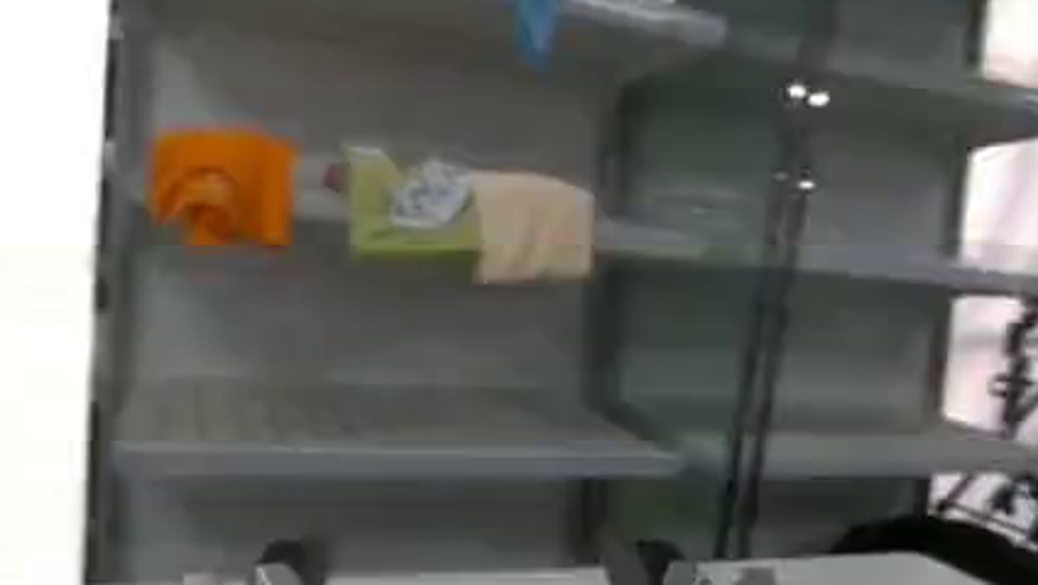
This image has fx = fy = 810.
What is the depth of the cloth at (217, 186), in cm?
103.0
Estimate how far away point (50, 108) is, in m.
1.503
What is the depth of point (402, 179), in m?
1.144
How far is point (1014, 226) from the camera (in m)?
2.103
